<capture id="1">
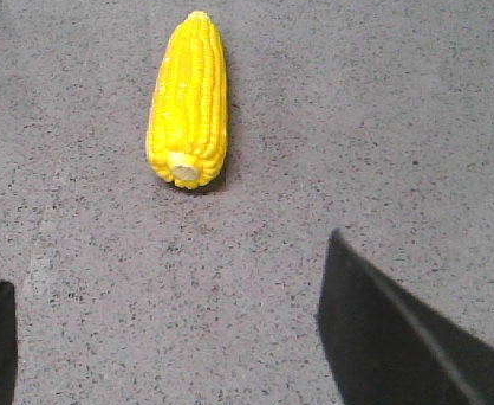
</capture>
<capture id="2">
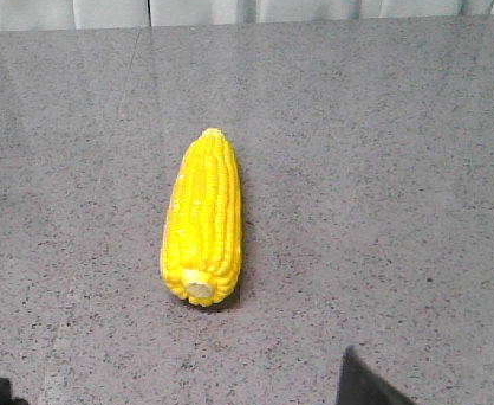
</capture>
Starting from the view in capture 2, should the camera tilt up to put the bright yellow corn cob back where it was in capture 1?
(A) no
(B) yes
A

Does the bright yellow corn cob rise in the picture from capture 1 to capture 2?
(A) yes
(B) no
B

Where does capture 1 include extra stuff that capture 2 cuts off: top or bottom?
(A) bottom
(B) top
A

